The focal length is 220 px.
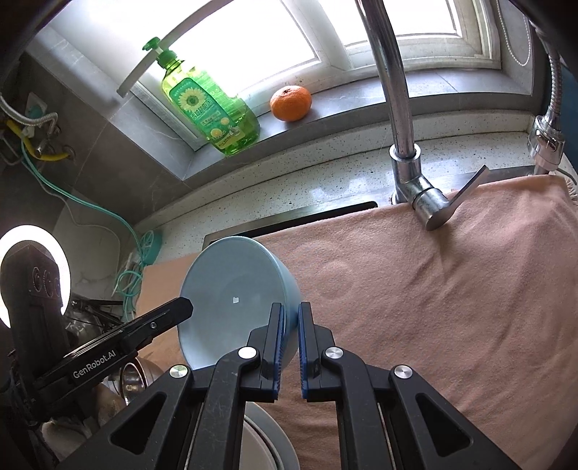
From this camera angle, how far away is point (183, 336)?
158mm

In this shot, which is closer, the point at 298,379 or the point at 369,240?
the point at 298,379

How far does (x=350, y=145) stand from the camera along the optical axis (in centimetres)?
35.4

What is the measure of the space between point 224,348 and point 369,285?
0.165 metres

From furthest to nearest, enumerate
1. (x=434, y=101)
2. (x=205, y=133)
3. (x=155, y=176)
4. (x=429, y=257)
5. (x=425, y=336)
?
(x=155, y=176)
(x=205, y=133)
(x=434, y=101)
(x=429, y=257)
(x=425, y=336)

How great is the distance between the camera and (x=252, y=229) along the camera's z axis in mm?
404

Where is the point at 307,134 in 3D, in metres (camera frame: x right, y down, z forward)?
(0.029, -0.205, 0.354)

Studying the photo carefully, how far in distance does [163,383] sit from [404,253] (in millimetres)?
248

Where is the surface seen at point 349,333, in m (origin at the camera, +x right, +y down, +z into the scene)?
(0.063, 0.088, 0.224)

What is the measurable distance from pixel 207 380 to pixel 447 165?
1.300 feet

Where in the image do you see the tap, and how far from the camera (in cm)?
(401,108), 15.0 cm

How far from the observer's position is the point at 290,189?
40.6 cm

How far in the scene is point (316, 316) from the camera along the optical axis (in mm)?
250

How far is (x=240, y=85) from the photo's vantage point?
38.1 cm

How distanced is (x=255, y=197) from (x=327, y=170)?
0.510ft

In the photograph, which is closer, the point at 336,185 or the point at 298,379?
the point at 298,379

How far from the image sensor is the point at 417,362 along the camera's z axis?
178mm

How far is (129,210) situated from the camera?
563mm
